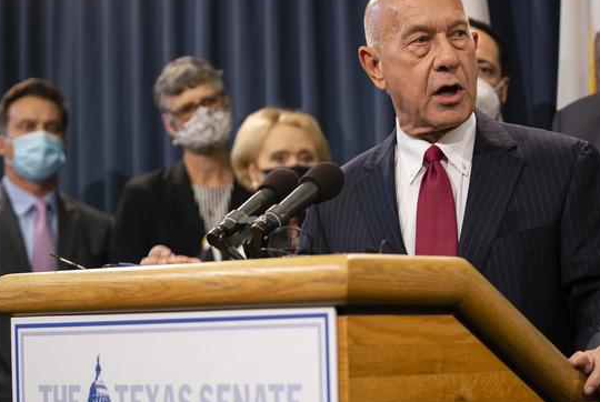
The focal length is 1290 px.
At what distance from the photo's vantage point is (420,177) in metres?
2.45

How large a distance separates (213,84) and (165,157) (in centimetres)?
91

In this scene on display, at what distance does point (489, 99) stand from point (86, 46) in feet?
7.81

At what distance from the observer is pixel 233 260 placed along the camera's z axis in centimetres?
178

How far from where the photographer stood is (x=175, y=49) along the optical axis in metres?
5.53

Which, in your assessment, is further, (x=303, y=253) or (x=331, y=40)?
(x=331, y=40)

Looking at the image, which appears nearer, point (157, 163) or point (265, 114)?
point (265, 114)

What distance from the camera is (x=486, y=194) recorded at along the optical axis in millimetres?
2365

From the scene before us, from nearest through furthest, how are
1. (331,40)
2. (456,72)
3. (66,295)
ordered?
(66,295)
(456,72)
(331,40)

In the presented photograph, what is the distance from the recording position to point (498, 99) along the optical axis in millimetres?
4175

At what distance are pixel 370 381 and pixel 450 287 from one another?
0.17 meters

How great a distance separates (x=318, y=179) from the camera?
6.70 ft

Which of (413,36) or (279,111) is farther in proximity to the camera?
(279,111)

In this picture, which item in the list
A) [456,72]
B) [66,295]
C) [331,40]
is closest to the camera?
[66,295]

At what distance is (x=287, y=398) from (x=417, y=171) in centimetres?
88

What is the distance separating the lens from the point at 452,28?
96.7 inches

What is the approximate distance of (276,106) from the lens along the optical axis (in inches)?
206

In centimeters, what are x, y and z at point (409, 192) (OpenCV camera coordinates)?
(21, -2, 246)

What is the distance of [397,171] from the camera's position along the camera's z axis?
251 cm

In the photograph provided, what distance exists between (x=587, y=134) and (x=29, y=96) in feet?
7.31

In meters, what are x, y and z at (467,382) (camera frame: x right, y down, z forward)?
(0.23, 0.25, 1.79)

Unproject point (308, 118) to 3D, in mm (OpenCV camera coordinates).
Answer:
(28, -283, 4426)

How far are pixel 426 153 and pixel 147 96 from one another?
3.37 m
